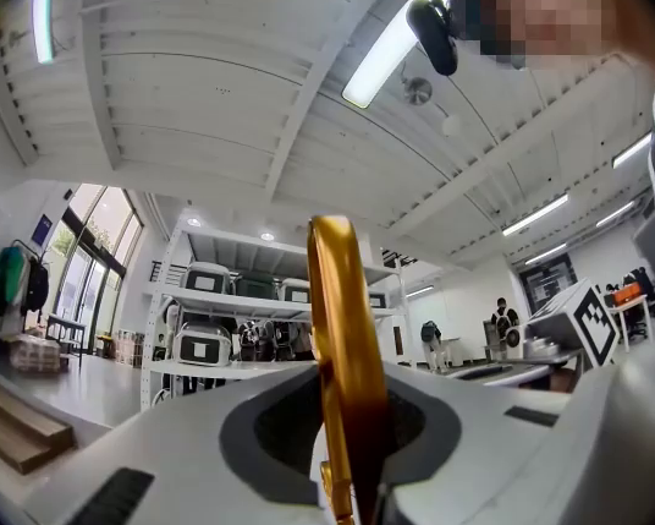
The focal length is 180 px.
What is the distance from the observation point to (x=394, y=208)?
2470mm

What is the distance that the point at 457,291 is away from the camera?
14.137 feet

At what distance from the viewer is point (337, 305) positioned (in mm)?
77

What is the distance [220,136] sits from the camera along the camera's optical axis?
1.398 meters

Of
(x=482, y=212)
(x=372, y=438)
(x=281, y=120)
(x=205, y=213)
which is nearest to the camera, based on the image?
(x=372, y=438)

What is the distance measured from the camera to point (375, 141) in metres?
1.576

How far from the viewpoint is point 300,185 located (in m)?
2.059

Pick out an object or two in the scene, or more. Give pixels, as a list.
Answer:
- gold hanger (341, 355)

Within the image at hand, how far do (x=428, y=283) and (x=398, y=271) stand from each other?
3894mm

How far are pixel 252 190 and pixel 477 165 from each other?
261.6 cm

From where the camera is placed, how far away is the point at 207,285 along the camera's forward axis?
3.378ft

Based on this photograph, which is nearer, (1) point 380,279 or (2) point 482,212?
(1) point 380,279

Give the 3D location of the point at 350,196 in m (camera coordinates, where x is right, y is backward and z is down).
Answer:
(0.285, -2.263, -0.837)

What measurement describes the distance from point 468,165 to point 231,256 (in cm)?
266.7

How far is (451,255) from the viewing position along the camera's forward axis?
146.45 inches

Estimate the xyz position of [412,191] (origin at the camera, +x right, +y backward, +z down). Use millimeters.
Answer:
(1077, -2166, -913)

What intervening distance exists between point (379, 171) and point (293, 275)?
1465 mm

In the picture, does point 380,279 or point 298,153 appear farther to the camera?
point 380,279
